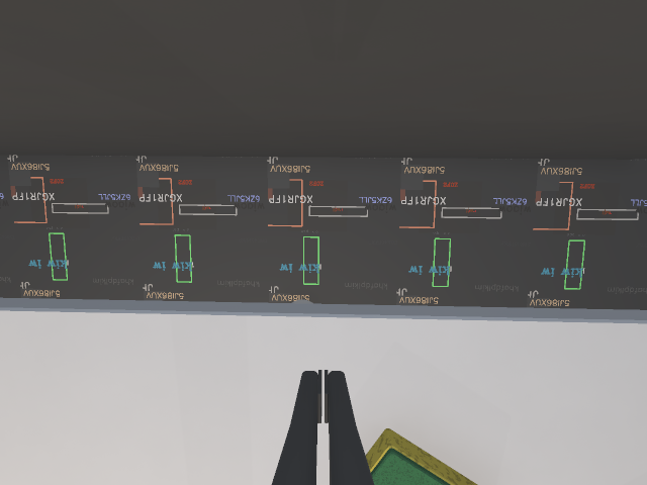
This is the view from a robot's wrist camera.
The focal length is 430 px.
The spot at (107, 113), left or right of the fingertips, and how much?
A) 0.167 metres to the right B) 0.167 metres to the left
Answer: B
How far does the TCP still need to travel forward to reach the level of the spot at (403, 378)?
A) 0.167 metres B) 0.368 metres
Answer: A
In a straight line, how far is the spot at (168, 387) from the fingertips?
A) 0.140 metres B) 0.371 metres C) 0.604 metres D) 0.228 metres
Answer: D
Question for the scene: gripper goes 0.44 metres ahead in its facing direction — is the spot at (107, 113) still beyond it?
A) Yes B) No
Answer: B
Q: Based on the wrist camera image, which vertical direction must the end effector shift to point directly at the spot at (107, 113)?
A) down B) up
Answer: B
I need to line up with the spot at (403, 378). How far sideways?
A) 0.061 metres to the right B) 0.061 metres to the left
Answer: A
